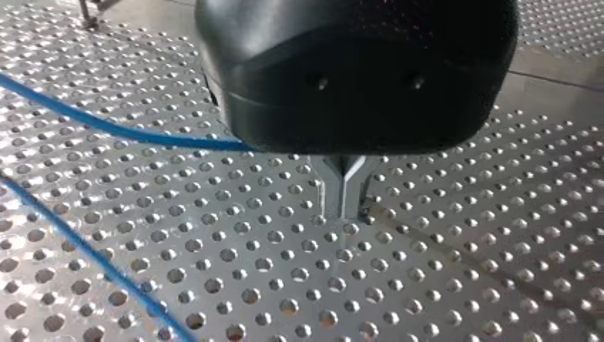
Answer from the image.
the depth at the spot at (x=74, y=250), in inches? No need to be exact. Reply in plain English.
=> Roughly 9 in from the viewpoint.
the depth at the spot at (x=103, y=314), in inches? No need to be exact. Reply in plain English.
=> Roughly 8 in from the viewpoint.
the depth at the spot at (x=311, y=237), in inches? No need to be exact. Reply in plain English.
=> Roughly 10 in from the viewpoint.
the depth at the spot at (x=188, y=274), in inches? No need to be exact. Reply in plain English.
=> Roughly 9 in from the viewpoint.
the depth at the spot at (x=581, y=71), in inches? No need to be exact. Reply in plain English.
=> Roughly 17 in from the viewpoint.
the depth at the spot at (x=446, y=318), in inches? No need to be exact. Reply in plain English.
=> Roughly 9 in from the viewpoint.
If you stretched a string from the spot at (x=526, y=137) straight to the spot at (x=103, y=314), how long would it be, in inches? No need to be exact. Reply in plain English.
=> 12 in or so.
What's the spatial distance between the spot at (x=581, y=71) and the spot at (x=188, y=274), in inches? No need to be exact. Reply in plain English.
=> About 16 in apart.
